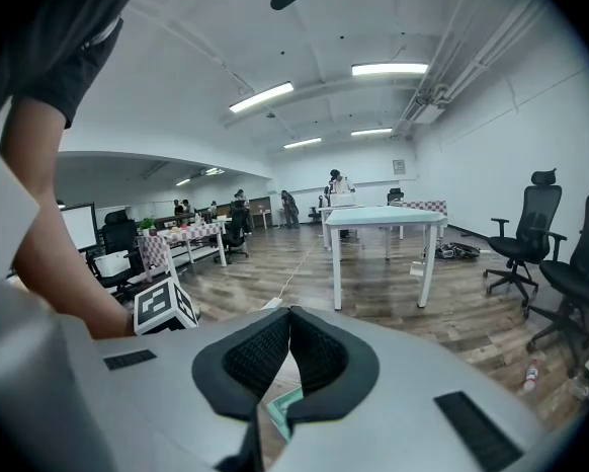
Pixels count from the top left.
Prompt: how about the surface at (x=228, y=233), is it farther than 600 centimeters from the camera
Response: No.

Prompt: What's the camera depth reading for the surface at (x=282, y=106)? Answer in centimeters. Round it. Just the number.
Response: 302

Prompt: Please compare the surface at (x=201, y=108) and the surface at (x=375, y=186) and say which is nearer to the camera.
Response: surface at (x=201, y=108)

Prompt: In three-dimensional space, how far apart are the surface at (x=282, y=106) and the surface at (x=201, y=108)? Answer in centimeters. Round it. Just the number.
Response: 198

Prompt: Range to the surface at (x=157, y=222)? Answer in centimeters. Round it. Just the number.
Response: 217

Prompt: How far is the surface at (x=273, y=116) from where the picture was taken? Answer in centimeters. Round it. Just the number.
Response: 269

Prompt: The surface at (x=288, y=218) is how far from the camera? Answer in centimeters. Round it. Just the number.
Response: 569

